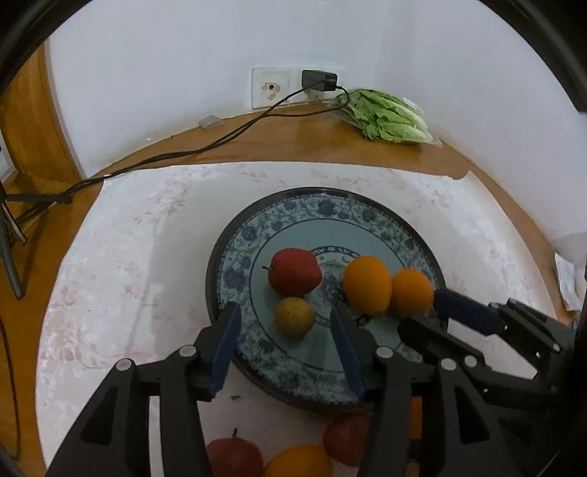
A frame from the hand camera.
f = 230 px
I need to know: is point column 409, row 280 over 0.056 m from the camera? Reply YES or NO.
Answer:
YES.
